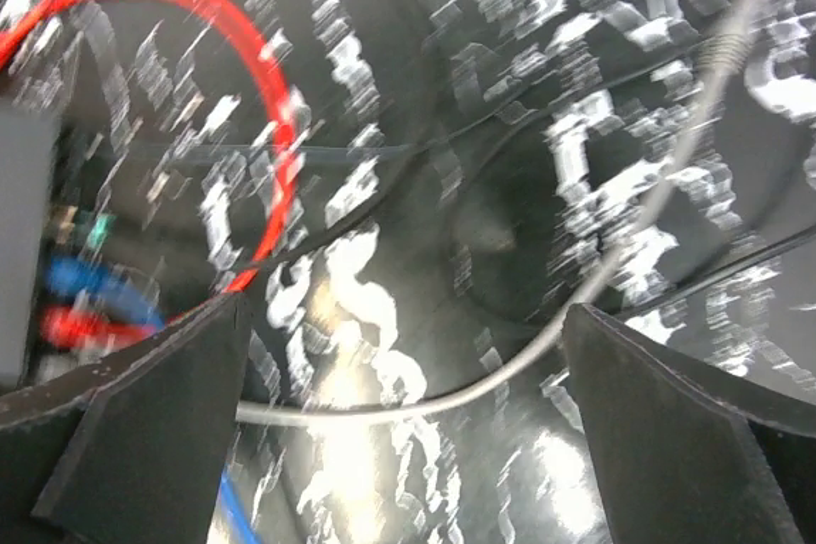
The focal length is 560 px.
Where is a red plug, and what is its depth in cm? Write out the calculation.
Pixel: (67, 327)
Opposite edges: (41, 327), (151, 327)
Span in the image = 151 - 41 = 110 px
Real span ≈ 6.4 cm
Depth = focal length · real span / span in the image = 560 · 6.4 / 110 = 32.6 cm
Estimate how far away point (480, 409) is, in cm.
27.9
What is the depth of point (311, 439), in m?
0.298
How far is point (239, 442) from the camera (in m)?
0.307
